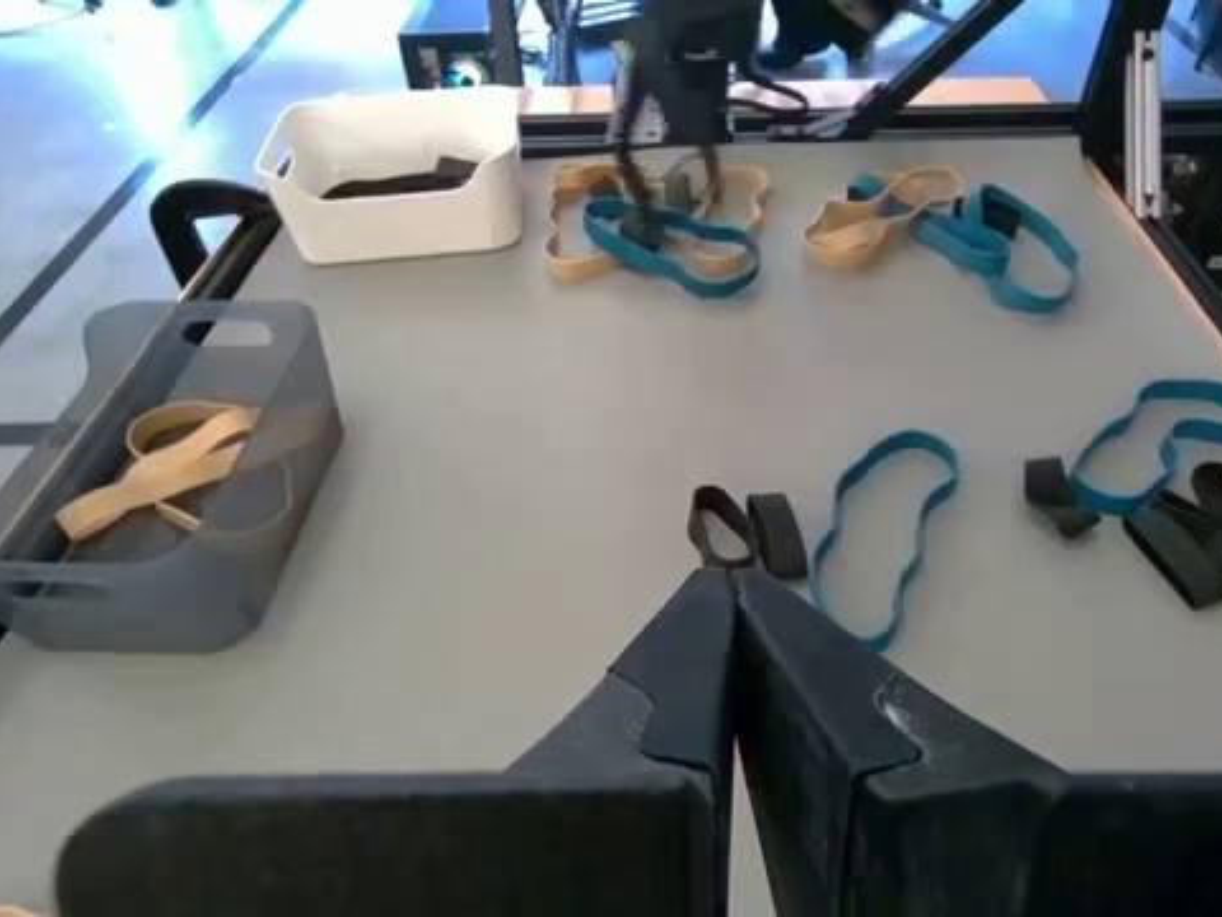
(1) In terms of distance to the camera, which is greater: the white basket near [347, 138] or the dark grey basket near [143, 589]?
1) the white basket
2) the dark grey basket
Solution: 1
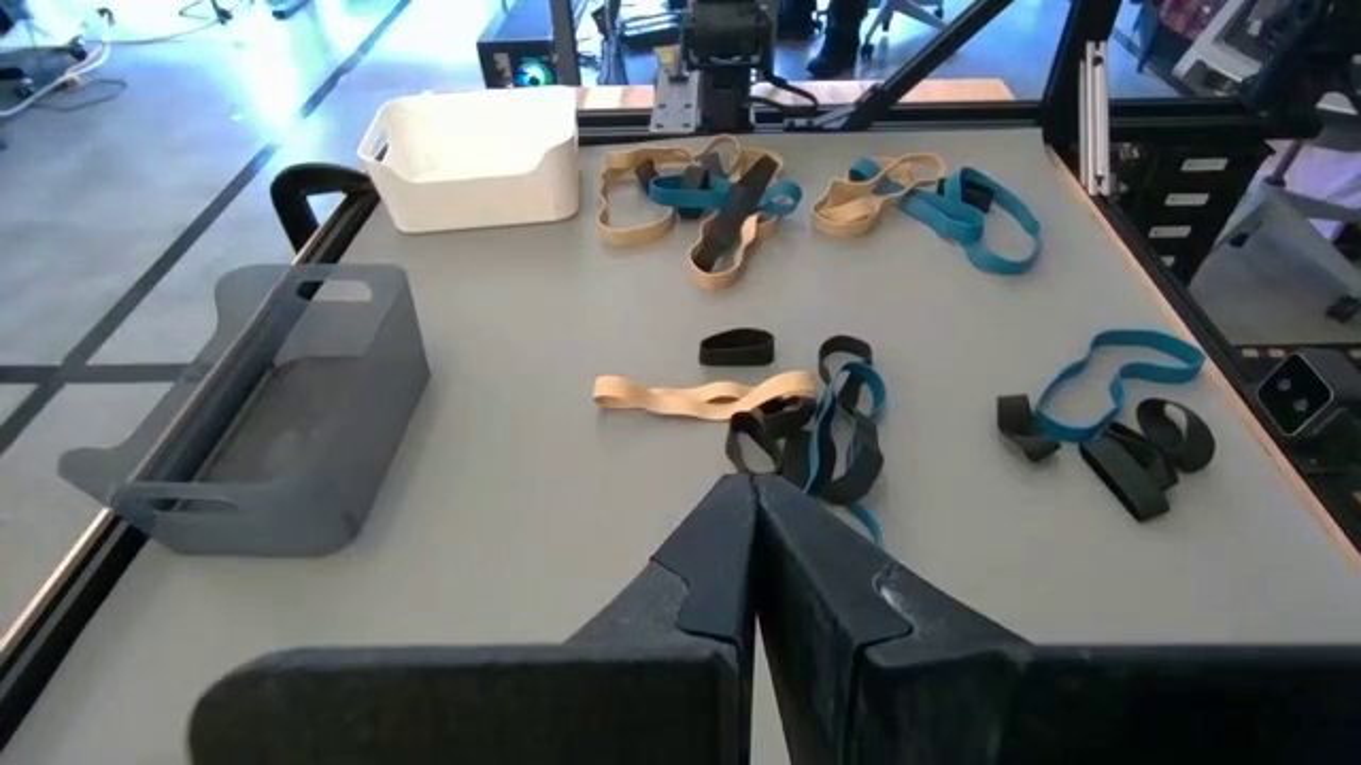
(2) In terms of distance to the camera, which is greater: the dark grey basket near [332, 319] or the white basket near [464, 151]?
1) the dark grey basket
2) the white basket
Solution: 2
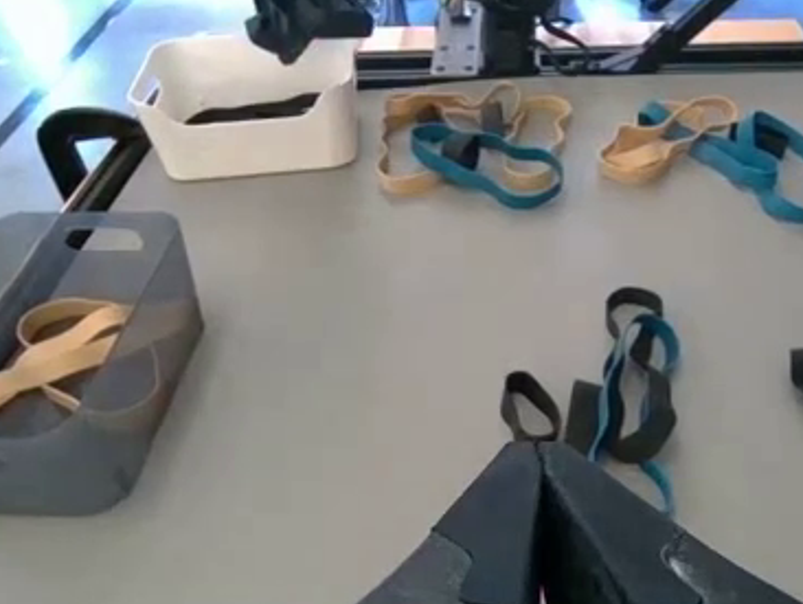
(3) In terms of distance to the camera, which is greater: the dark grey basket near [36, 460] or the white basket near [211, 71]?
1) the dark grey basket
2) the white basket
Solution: 2
